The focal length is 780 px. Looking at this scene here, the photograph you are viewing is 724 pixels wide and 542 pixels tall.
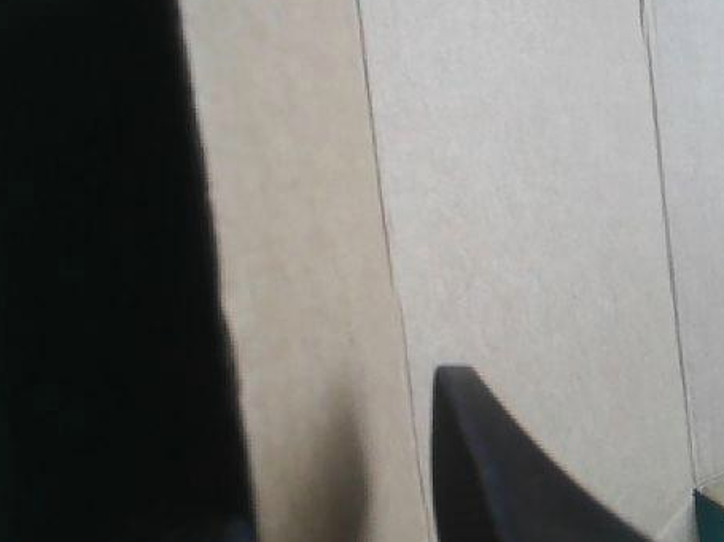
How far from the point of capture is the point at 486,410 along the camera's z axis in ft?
0.333

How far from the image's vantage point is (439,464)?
109 mm

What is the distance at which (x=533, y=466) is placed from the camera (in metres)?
0.089

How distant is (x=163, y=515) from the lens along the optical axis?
0.081 metres

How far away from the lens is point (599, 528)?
76mm

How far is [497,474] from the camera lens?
8.7 centimetres

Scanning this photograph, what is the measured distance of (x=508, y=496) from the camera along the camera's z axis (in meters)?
0.082

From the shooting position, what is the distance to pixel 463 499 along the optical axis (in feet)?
0.308

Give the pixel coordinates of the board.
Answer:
[522,194]
